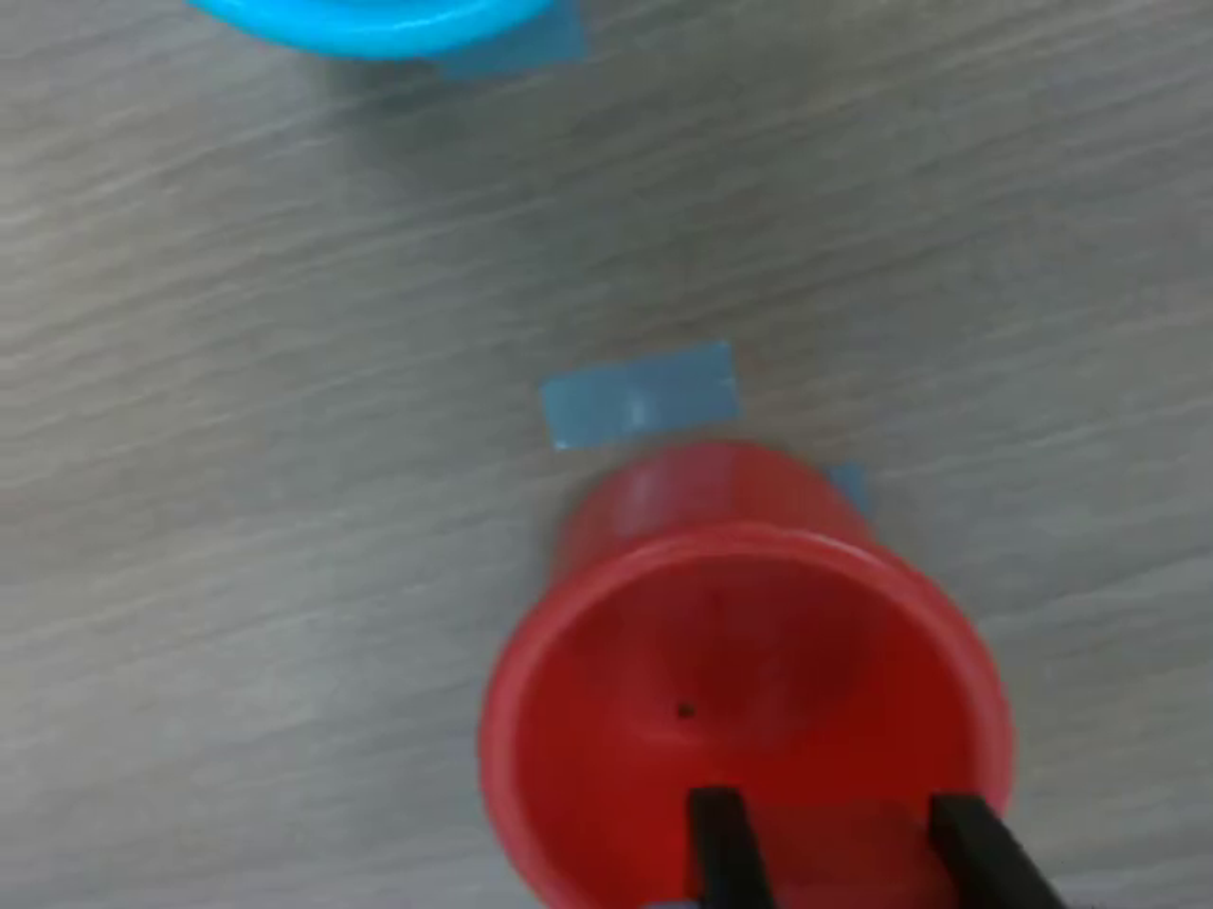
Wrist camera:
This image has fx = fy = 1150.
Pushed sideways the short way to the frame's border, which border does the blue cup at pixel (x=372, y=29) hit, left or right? left
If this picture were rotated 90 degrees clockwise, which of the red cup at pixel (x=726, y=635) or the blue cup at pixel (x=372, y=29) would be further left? the red cup
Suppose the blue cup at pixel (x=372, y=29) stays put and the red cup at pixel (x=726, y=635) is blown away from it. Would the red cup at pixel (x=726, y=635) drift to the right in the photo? yes
